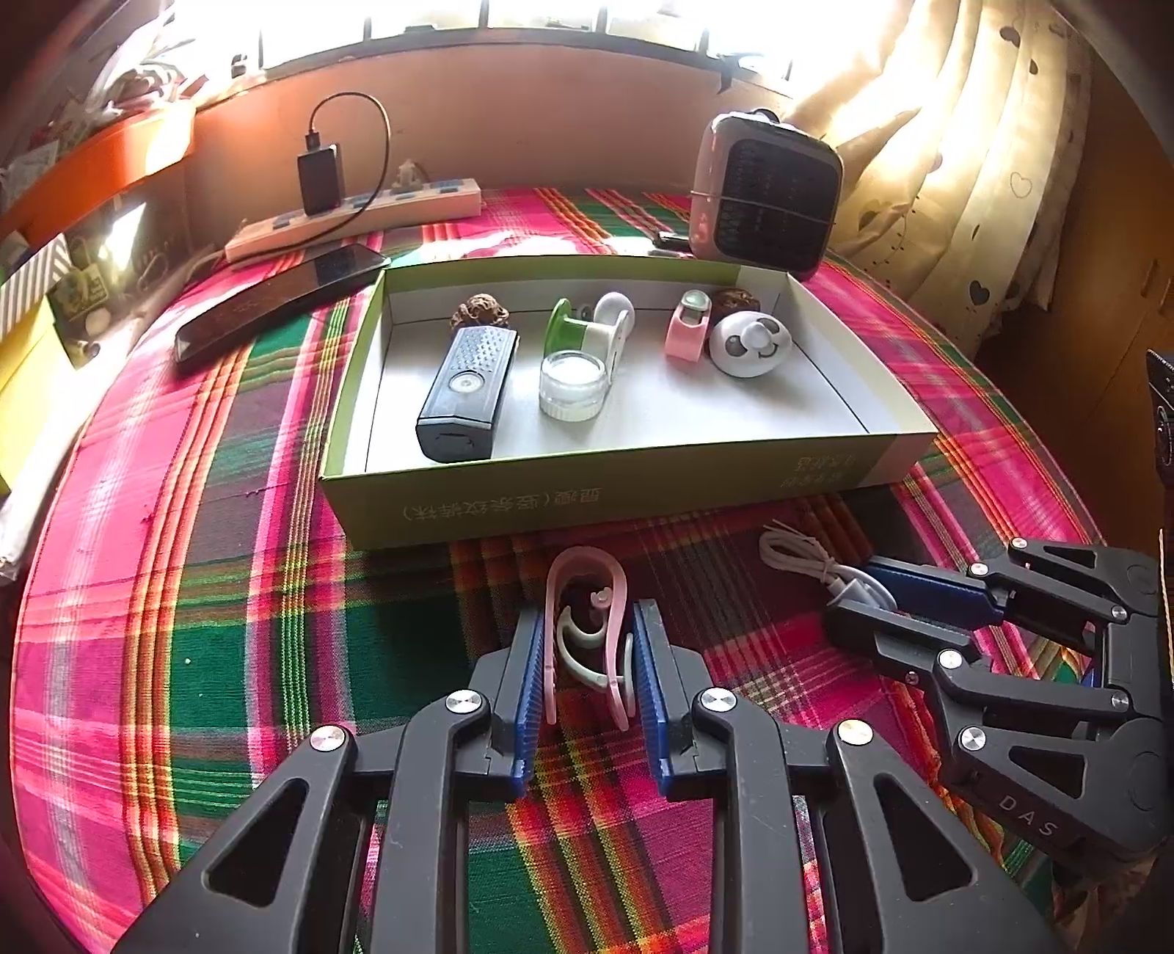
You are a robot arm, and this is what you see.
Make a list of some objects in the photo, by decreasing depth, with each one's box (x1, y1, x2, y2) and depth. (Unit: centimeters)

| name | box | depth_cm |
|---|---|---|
| black smartphone | [652, 230, 691, 254] | 33.2 |
| white power strip | [225, 179, 482, 263] | 32.8 |
| black rectangular device | [297, 144, 346, 216] | 28.8 |
| portable heater | [689, 112, 842, 280] | 25.5 |
| black smartphone | [174, 244, 387, 371] | 23.9 |
| white round gadget | [709, 311, 793, 378] | 20.8 |
| green cardboard box | [320, 255, 936, 549] | 18.4 |
| white round gadget | [539, 351, 609, 422] | 17.0 |
| black rectangular device | [416, 326, 518, 463] | 14.4 |
| pink tape dispenser | [544, 547, 635, 731] | 11.9 |

